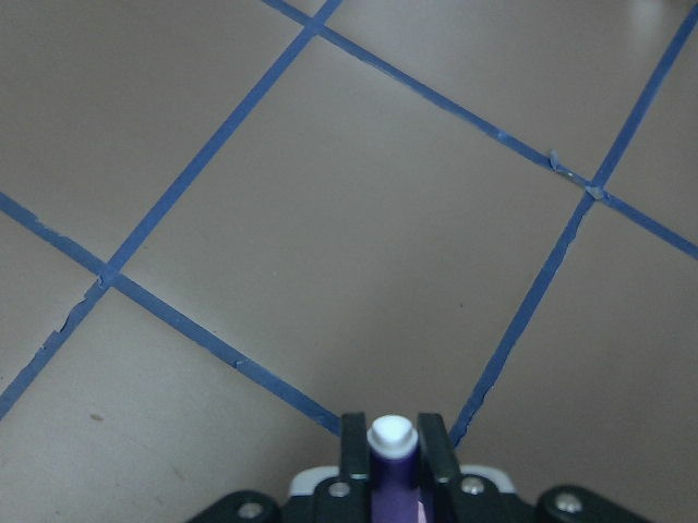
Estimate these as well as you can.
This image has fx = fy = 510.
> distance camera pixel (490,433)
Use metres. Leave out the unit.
0.320
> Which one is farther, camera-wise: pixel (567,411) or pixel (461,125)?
pixel (461,125)
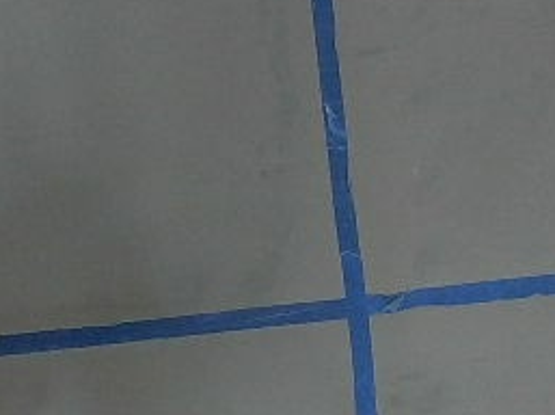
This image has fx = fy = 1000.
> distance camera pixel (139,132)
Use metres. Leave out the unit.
0.488
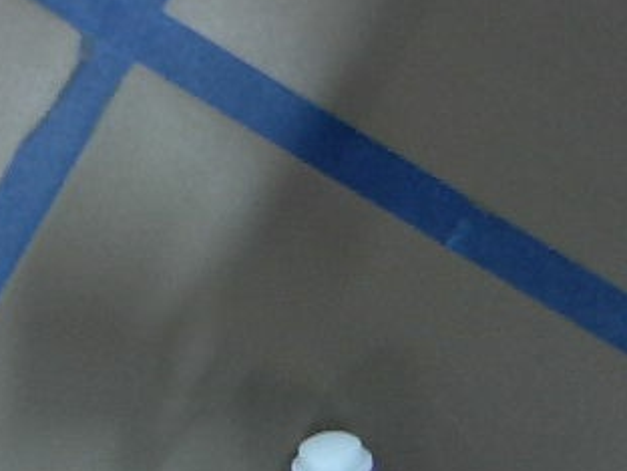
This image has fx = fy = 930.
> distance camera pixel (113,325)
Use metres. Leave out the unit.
0.174
